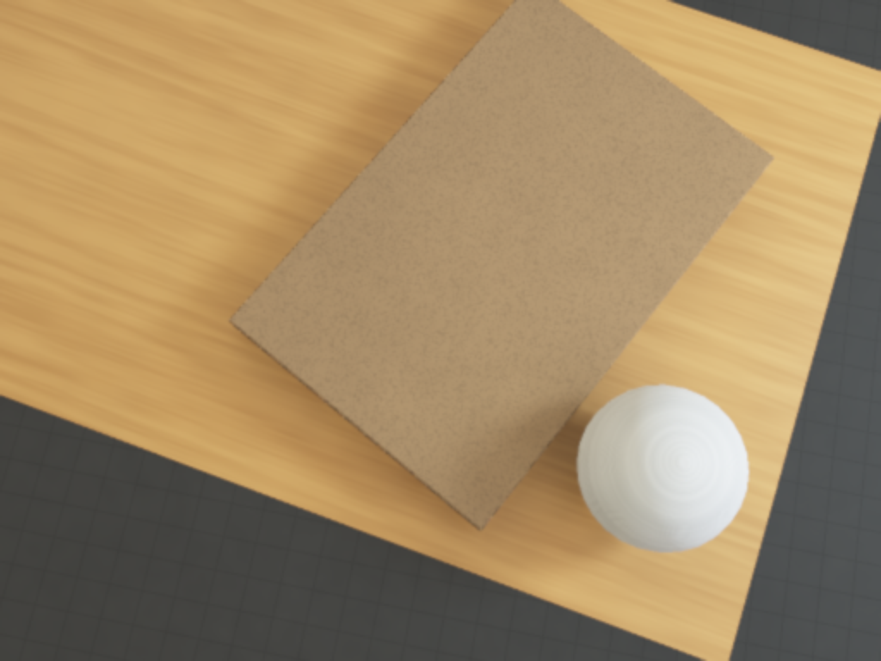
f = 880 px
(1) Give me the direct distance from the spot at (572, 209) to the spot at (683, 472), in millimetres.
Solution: 131 mm
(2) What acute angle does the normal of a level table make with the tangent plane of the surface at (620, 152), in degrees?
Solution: 90°
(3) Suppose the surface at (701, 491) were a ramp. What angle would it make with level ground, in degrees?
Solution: 22°
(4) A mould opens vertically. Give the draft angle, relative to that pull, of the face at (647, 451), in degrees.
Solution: 67°
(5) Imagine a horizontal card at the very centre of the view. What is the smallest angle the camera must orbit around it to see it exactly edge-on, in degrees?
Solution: 78°
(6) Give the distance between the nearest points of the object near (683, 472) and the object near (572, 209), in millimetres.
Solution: 9 mm
